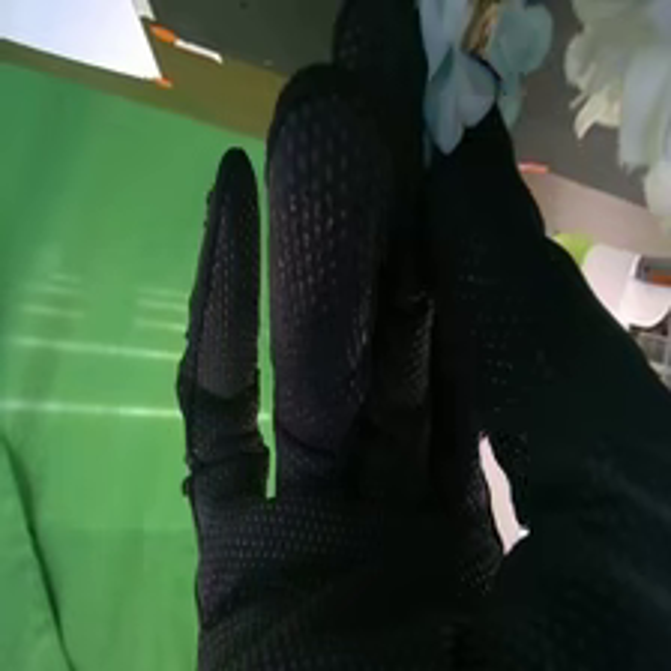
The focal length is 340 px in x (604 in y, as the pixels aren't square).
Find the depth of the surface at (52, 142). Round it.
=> 96 centimeters
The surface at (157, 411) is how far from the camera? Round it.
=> 110 centimeters
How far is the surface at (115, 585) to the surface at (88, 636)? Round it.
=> 13 centimeters
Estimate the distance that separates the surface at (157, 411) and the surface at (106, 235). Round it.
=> 34 centimeters
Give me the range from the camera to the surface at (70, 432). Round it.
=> 104 centimeters
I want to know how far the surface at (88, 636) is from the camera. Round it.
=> 113 centimeters
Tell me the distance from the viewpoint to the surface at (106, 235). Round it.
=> 102 centimeters
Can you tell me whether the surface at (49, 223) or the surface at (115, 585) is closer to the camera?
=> The surface at (49, 223)
